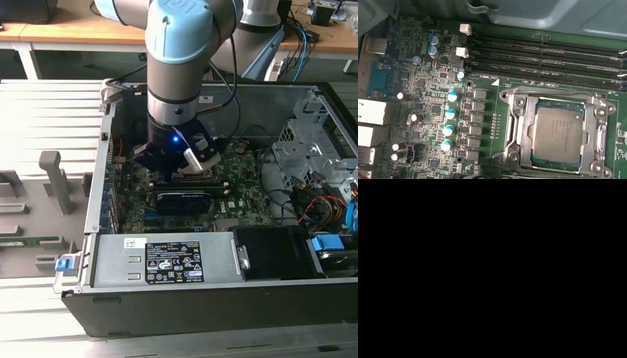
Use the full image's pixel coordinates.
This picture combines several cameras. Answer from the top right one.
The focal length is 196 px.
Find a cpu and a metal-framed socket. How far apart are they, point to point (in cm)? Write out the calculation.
Cpu: pixel (559, 133), depth ≈ 16.4 cm
Metal-framed socket: pixel (517, 119), depth ≈ 16.8 cm
Difference in the image plane ≈ 3.7 cm
Depth difference = 16.8 - 16.4 = 0.4 cm
Total distance = √(difference in the image plane² + depth difference²) = √(3.7² + 0.4²) = 3.7 cm
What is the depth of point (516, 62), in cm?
17.6
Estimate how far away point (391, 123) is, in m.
0.170
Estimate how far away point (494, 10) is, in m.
0.166
